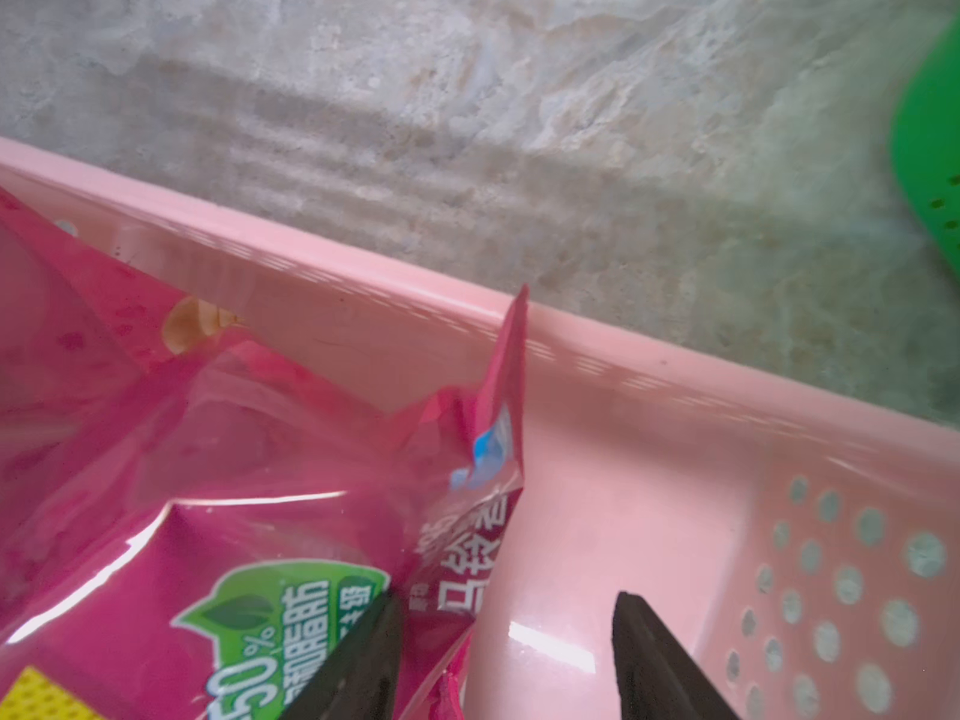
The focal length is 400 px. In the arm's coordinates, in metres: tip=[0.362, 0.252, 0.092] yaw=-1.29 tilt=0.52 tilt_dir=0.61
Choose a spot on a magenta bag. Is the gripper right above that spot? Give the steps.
Magenta bag: pixel (170, 531)
Spot straight below the gripper: (541, 518)
Offset right in the picture ≈ -0.053 m
Offset up in the picture ≈ 0.026 m, after correcting for the viewing angle (in raw pixels, the point is below the landing spot)
Picture right, in the arm's axes = (cos(yaw), sin(yaw)) = (cos(-1.29), sin(-1.29)) = (0.277, -0.961)
Picture up, in the arm's axes = (-sin(yaw), cos(yaw)) = (0.961, 0.277)
Move = offset right × picture right + offset up × picture up = -0.053 × (0.277, -0.961) + 0.026 × (0.961, 0.277) = (0.010, 0.058) m
Target = tip + move = (0.362, 0.252) + (0.010, 0.058) = (0.372, 0.310) m
Length of the move = √(0.010² + 0.058²) = 0.059 m
Lined up (within 0.02 m)? 0.059 ≥ 0.02, so no
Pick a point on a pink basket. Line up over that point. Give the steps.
Pink basket: pixel (713, 448)
Spot straight below the gripper: (541, 518)
Offset right in the picture ≈ 0.066 m
Offset up in the picture ≈ 0.028 m
Picture right, in the arm's axes = (cos(yaw), sin(yaw)) = (cos(-1.29), sin(-1.29)) = (0.277, -0.961)
Picture up, in the arm's axes = (-sin(yaw), cos(yaw)) = (0.961, 0.277)
Move = offset right × picture right + offset up × picture up = 0.066 × (0.277, -0.961) + 0.028 × (0.961, 0.277) = (0.045, -0.056) m
Target = tip + move = (0.362, 0.252) + (0.045, -0.056) = (0.407, 0.196) m
Length of the move = √(0.045² + (-0.056)²) = 0.072 m
Lined up before moving (within 0.02 m)? 0.072 ≥ 0.02, so no
